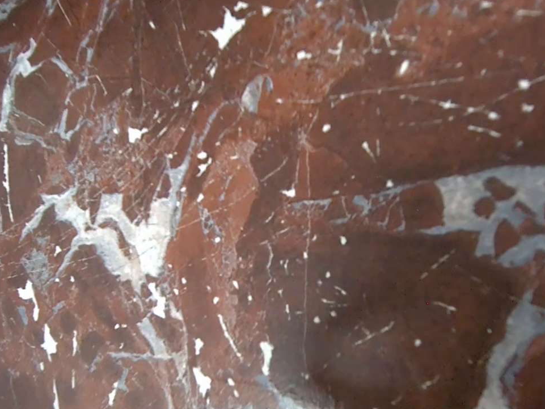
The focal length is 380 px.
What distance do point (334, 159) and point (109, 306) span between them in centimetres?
10.5

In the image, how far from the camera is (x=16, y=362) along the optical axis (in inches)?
7.28

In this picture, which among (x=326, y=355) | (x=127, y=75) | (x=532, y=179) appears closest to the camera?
(x=532, y=179)

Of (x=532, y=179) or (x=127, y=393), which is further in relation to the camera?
(x=127, y=393)

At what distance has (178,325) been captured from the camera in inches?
5.46

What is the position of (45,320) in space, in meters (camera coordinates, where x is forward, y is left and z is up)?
(0.175, 0.097, -0.048)

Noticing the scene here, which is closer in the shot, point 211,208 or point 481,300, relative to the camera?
point 481,300

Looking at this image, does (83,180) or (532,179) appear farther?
(83,180)

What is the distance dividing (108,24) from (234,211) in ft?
0.287

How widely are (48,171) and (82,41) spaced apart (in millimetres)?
52

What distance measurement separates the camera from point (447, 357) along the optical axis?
93 mm

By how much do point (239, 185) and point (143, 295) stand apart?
2.22 inches

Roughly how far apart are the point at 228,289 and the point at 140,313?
0.136 feet

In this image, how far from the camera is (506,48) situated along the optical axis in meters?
0.092

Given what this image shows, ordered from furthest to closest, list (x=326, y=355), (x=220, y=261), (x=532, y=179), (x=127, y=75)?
(x=127, y=75) → (x=220, y=261) → (x=326, y=355) → (x=532, y=179)

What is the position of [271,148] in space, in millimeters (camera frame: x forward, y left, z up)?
(124, 0, 16)

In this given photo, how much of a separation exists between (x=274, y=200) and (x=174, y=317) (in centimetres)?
5.6

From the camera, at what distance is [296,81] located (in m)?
0.120

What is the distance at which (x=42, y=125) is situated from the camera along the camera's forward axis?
180 mm

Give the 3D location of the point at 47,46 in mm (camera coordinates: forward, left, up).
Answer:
(179, 91, 59)

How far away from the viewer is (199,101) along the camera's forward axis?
138 millimetres

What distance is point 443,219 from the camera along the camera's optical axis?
9.6cm

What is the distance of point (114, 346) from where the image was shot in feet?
0.505
